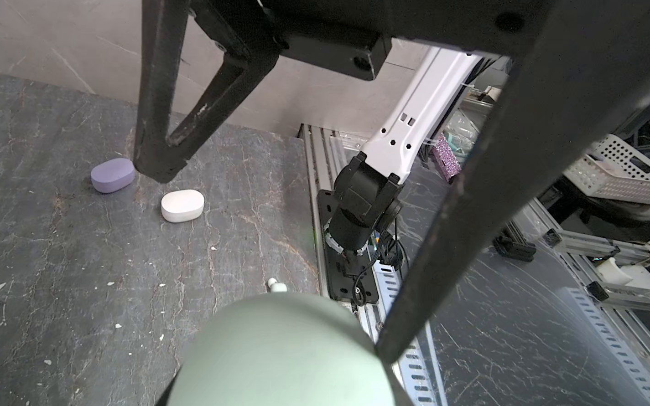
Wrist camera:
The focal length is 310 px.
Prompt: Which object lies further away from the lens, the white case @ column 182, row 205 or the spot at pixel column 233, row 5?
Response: the white case @ column 182, row 205

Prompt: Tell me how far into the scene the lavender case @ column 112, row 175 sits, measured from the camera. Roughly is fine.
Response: ~0.40 meters

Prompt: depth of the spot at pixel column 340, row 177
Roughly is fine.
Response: ~0.41 meters

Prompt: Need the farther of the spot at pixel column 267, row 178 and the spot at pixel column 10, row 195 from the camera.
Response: the spot at pixel column 267, row 178

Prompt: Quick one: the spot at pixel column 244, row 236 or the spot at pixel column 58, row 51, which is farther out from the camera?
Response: the spot at pixel column 58, row 51

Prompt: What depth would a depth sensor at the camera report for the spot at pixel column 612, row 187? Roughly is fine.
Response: ~1.01 meters

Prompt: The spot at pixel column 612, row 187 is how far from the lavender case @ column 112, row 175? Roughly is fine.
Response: ~1.28 meters

